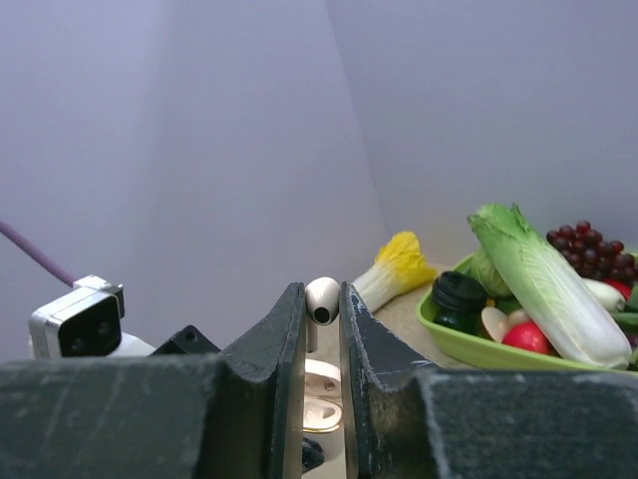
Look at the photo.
For this image, determine the depth of point 161,182. Answer in a sentence. -> It's 27.5 in away.
i need the depth for point 544,97
Tell me briefly. -> Somewhere near 23.7 in.
50 in — is point 37,81 closer than that to the camera? -> yep
Estimate the camera's range to point 275,389. Answer in a sentence. -> That's 2.3 in.
Tell me the distance from the viewpoint to point 426,179. Tell me briefly. -> Around 33.6 in.
how much deeper in the frame is point 486,202 than point 41,212
Tell me briefly. -> Approximately 6.4 in.
Say how far point 426,179 is from point 37,81. Answer in a sentence. -> My estimate is 28.1 in.
Between point 544,97 and point 486,202, how far is it? Tell me briefly. -> Around 8.6 in.
